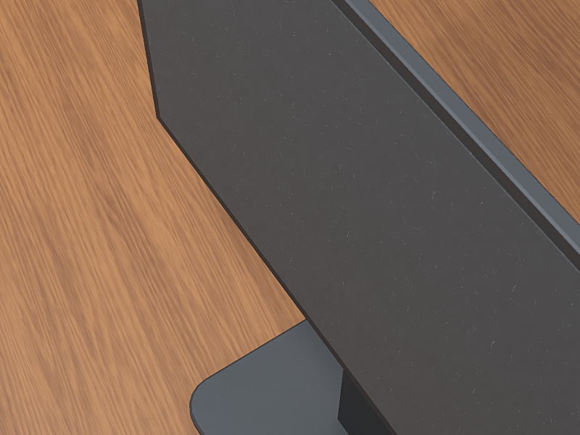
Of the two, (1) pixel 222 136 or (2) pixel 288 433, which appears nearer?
(1) pixel 222 136

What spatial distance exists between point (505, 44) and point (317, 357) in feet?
1.215

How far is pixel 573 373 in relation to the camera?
412mm

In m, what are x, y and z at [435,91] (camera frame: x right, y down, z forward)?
(0.054, -0.047, 0.401)

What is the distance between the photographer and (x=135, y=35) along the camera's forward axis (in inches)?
39.61

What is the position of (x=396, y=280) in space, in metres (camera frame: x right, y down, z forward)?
(0.052, 0.031, 0.526)

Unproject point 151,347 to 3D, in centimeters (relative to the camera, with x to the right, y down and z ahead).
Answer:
(-10.8, 10.2, 83.8)

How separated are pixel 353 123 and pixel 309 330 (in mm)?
381

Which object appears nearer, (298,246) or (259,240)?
(298,246)

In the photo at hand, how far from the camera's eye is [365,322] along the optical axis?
59.9cm

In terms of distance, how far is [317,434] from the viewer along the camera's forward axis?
0.791m

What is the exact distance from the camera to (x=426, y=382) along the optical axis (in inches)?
22.03

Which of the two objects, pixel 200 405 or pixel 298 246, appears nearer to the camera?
pixel 298 246

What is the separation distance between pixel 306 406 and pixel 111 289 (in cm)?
18.8

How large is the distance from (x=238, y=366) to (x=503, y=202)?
0.458 m

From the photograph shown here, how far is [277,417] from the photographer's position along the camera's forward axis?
798 mm

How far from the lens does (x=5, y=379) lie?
824mm

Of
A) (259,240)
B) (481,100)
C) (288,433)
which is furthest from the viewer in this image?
(481,100)

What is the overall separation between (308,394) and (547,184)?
0.285m

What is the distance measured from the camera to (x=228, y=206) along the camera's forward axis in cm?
73.1

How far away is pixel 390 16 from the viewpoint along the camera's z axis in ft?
3.348

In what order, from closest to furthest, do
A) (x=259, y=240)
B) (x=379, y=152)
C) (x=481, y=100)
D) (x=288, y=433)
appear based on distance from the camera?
(x=379, y=152) < (x=259, y=240) < (x=288, y=433) < (x=481, y=100)

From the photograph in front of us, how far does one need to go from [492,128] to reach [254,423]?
1.140 ft
